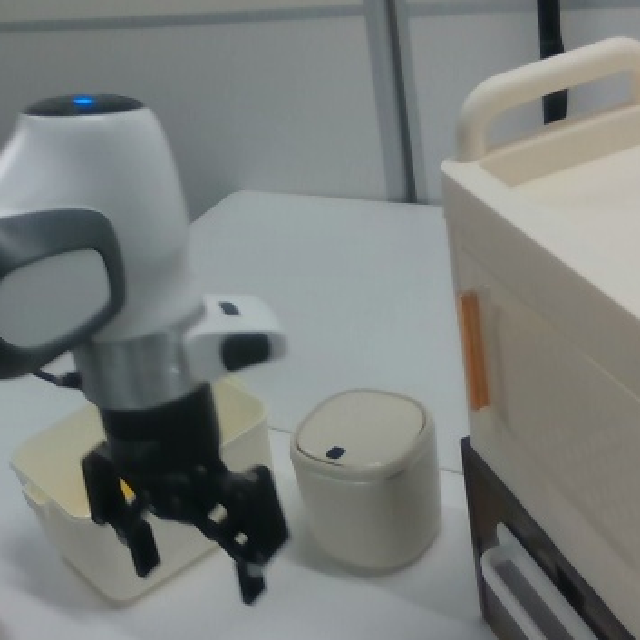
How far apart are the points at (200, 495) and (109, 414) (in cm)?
8.2
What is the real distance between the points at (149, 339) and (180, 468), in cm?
9.5
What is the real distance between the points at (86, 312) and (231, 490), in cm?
17.7
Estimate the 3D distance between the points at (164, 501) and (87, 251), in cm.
21.8
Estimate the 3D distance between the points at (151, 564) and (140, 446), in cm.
15.0
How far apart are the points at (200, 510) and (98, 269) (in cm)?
20.0
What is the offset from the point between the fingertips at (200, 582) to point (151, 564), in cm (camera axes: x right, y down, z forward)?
-3.6, -1.0, 2.2
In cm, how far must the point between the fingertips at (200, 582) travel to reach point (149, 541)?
4.9
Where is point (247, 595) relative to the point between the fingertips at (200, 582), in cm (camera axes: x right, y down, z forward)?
3.2, 0.2, -3.9
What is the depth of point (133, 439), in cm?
68.2
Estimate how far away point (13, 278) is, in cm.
55.7
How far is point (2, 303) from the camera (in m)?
0.559
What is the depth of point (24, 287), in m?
0.563
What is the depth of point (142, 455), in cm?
68.6
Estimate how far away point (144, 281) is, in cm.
62.6
